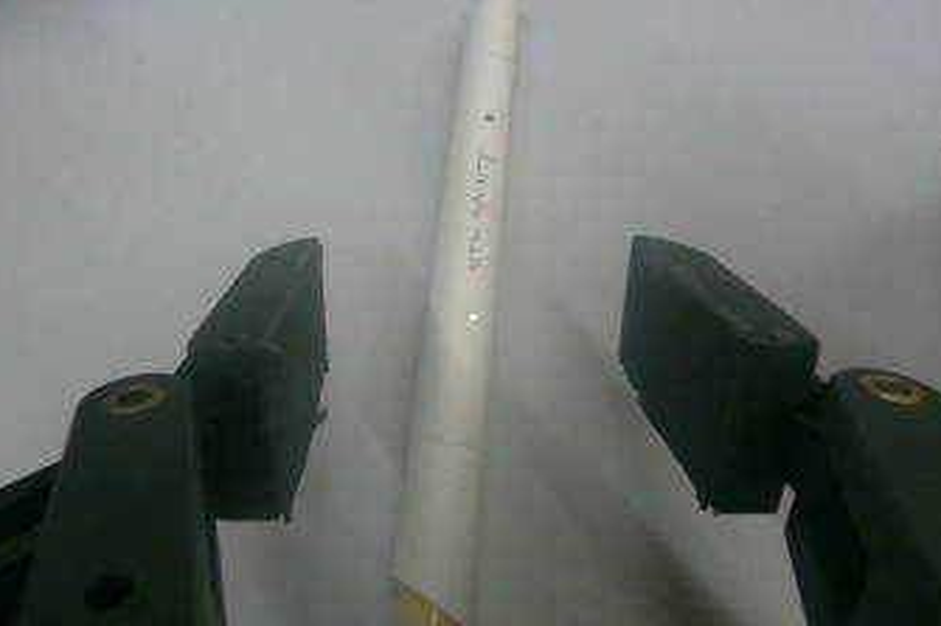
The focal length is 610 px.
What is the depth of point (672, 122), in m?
0.143
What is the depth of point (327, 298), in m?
0.124
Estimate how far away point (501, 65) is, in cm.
14.1
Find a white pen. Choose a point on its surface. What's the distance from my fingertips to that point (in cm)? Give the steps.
Where the fingertips would meet: at (479, 324), depth ≈ 11.2 cm
White pen: at (442, 481), depth ≈ 9.7 cm
Forward = object depth - fingertip depth = 9.7 - 11.2 = -1.5 cm
Right of the fingertips ≈ -0.7 cm
Down from the fingertips ≈ 2.4 cm
Straight-line distance = sqrt(forward^2 + right^2 + down^2) = sqrt((-1.5)^2 + (-0.7)^2 + 2.4^2) = 2.9 cm
